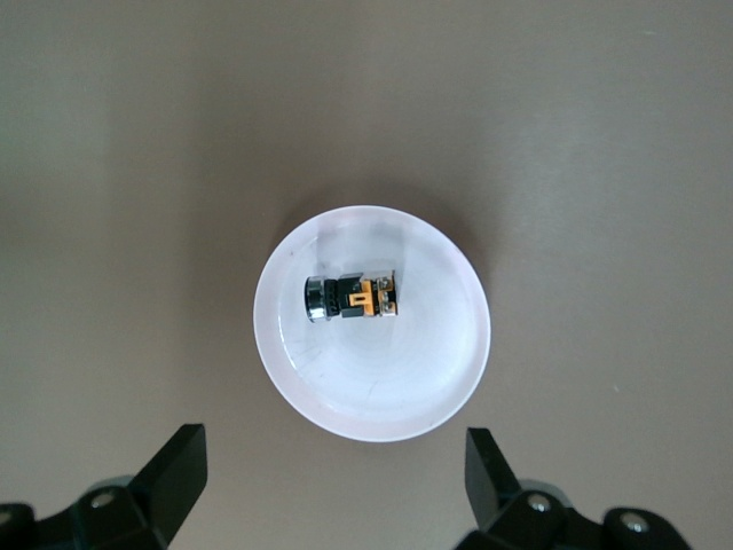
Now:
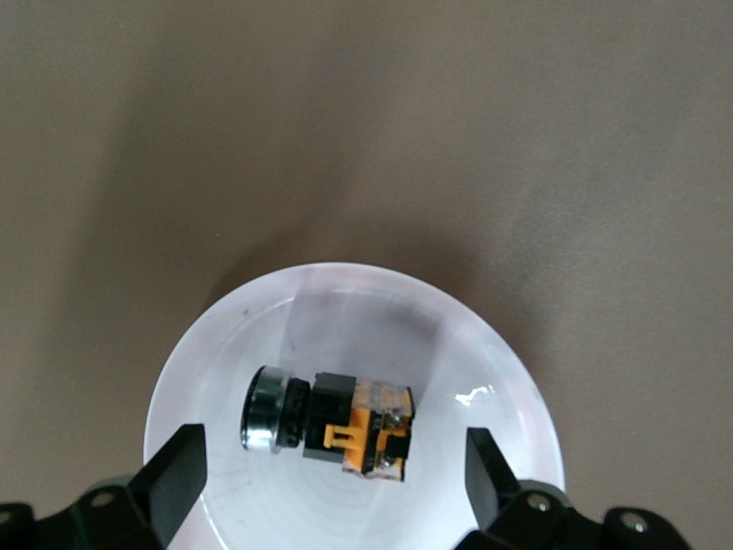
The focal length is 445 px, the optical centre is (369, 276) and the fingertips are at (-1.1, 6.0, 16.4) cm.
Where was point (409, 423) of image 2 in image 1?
[393, 283]
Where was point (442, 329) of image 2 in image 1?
[404, 232]
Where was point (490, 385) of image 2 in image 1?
[437, 255]
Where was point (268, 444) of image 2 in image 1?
[323, 314]
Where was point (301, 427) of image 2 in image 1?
[337, 301]
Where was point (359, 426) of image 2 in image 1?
[366, 291]
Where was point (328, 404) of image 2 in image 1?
[348, 285]
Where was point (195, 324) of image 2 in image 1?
[264, 270]
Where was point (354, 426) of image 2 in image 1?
[364, 292]
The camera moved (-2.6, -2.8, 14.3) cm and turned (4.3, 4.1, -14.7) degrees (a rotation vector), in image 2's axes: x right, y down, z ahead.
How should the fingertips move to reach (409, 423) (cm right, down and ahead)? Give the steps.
Same point in image 1: (393, 283)
Lens distortion: small
Corrected for the turn = (393, 283) rotated by (-4.3, -4.1, 14.7) degrees = (355, 318)
Shift in y = 318 - 423 = -105 px
Pixels from centre = 318 - 276 = 42 px
Depth = (focal length * move down - pixels from centre * move ahead) / shift = (445 * (-2.8) - 42 * 14.3) / (-105) = (-1246 - 600.6) / (-105) = -1846.6 / (-105) = 17.6 cm
Right of the camera = (x - centre x) * depth / focal length = (409 - 369) * 17.6 / 445 = 1.6 cm
Down from the camera = (y - centre y) * depth / focal length = (423 - 276) * 17.6 / 445 = 5.8 cm
Offset = (right, down, depth) - fingertips = (1.6, 5.8, 17.6) - (-1.1, 6.0, 16.4) = (2.7, -0.2, 1.2) cm
Would the fingertips close on that exact spot? maybe
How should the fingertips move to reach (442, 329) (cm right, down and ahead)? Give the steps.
Same point in image 1: (404, 232)
Lens distortion: small
Corrected for the turn = (404, 232) rotated by (-4.3, -4.1, 14.7) degrees = (378, 271)
Shift in x = 378 - 442 = -64 px
Pixels from centre = 378 - 369 = 9 px
Depth = (focal length * move right - pixels from centre * move ahead) / shift = (445 * (-2.6) - 9 * 14.3) / (-64) = (-1157 - 128.7) / (-64) = -1285.7 / (-64) = 20.1 cm
Right of the camera = (x - centre x) * depth / focal length = (442 - 369) * 20.1 / 445 = 3.3 cm
Down from the camera = (y - centre y) * depth / focal length = (329 - 276) * 20.1 / 445 = 2.4 cm
Offset = (right, down, depth) - fingertips = (3.3, 2.4, 20.1) - (-1.1, 6.0, 16.4) = (4.4, -3.6, 3.7) cm
Would the fingertips close on that exact spot? no
